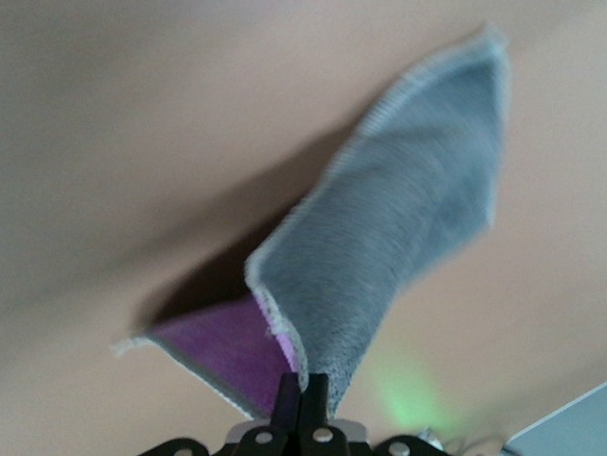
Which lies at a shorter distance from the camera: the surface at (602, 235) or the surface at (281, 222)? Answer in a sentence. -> Of the surface at (602, 235) and the surface at (281, 222), the camera is closer to the surface at (281, 222).
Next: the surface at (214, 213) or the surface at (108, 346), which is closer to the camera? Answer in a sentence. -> Of the surface at (214, 213) and the surface at (108, 346), the camera is closer to the surface at (214, 213).
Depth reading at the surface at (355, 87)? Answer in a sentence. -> From the lens, the surface at (355, 87) is about 24.0 centimeters away.
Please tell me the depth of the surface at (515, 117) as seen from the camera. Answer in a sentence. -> The estimated depth of the surface at (515, 117) from the camera is 28.5 centimeters.
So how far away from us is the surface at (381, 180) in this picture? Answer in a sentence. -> From where the picture was taken, the surface at (381, 180) is about 25.1 centimeters away.
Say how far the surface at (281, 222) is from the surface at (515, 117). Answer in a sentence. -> In the real scene, the surface at (281, 222) and the surface at (515, 117) are separated by 16.2 centimeters, point to point.
